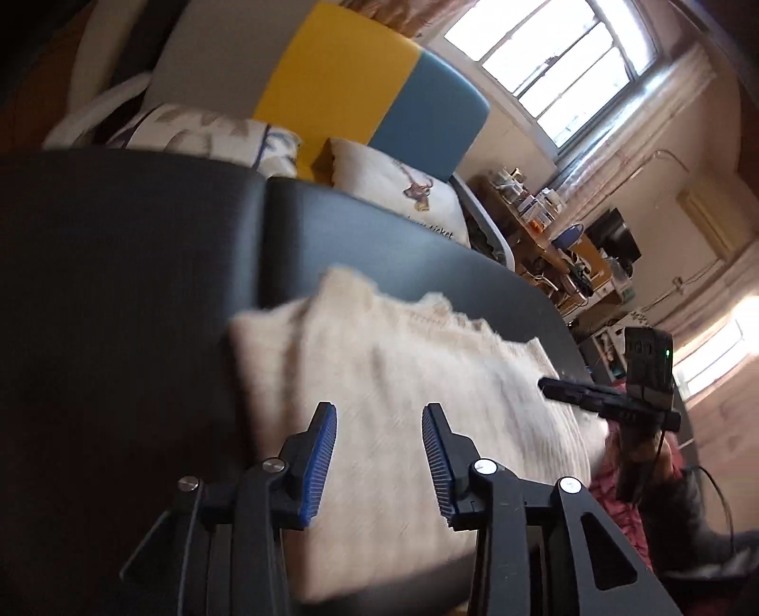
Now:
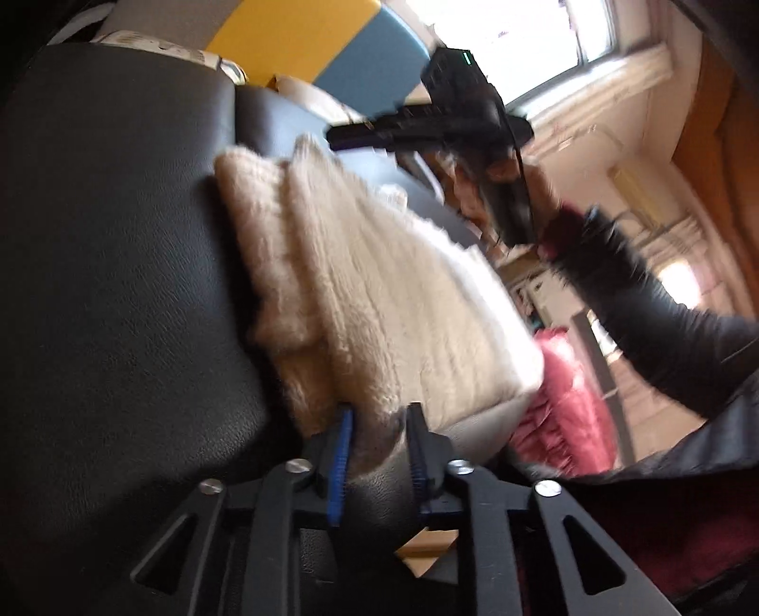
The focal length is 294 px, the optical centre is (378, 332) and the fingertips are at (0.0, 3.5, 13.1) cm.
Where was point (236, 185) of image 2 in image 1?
[243, 359]
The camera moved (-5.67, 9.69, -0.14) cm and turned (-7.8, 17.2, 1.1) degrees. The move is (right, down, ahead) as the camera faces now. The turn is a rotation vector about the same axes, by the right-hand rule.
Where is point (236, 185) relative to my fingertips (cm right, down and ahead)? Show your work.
Same point in image 1: (243, 359)
Lens distortion: too large to triangulate
Depth by eye ~ 14.6 cm
Right of the camera ~ -8.6 cm
Down from the camera ~ -9.0 cm
From the fingertips = (right, down, depth) - fingertips = (-8.6, -9.0, 14.6) - (0.0, 3.5, 13.1) = (-8.6, -12.5, 1.5) cm
Between the fingers? no
